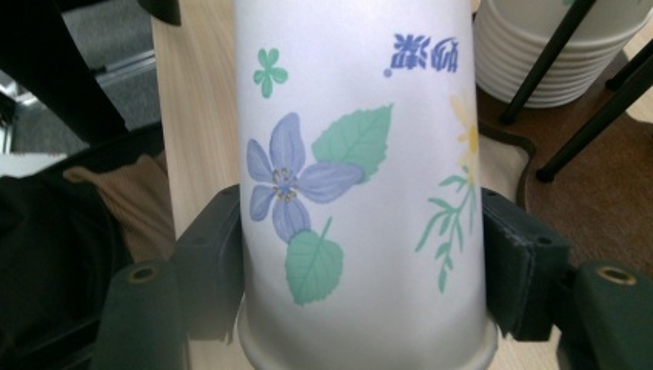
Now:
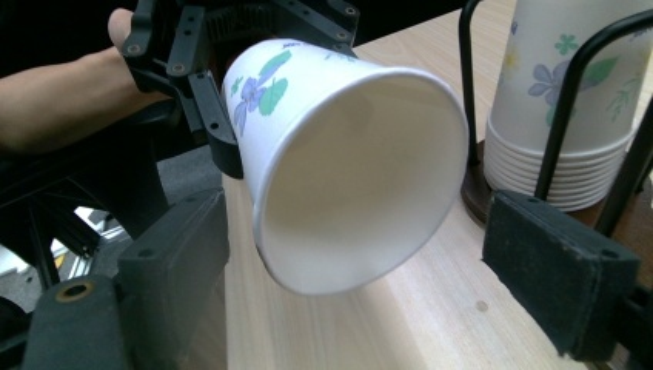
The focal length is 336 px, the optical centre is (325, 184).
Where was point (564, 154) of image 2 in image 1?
[570, 43]
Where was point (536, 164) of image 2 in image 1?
[534, 53]
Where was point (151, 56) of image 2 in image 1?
moved
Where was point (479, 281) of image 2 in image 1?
hidden
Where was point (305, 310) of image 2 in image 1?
hidden
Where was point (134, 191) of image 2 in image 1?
[41, 51]
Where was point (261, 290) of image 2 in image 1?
[213, 179]
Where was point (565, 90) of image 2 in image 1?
out of view
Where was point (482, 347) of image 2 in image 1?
hidden
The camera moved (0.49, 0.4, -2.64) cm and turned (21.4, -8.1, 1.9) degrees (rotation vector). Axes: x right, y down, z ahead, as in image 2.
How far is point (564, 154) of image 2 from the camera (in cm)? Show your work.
Match in image 1: (570, 43)
Lens distortion: small
With the camera's turn undone = (570, 43) rotated by (-21.4, 8.1, -1.9) degrees = (621, 159)
Shift in x = 621 - 564 = 57 px
Pixels from centre = 621 - 325 = 296 px
Depth = (focal length * move right - pixels from centre * move ahead) / shift = (336 * 0.49 - 296 * (-2.64)) / 57 = (164.64 - (-781.44)) / 57 = 946.08 / 57 = 16.6 cm
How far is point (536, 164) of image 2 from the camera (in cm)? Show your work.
Match in image 1: (534, 53)
Lens distortion: small
With the camera's turn undone = (534, 53) rotated by (-21.4, 8.1, -1.9) degrees = (584, 171)
Shift in x = 584 - 536 = 48 px
Pixels from centre = 584 - 325 = 259 px
Depth = (focal length * move right - pixels from centre * move ahead) / shift = (336 * 0.49 - 259 * (-2.64)) / 48 = (164.64 - (-683.76)) / 48 = 848.4 / 48 = 17.7 cm
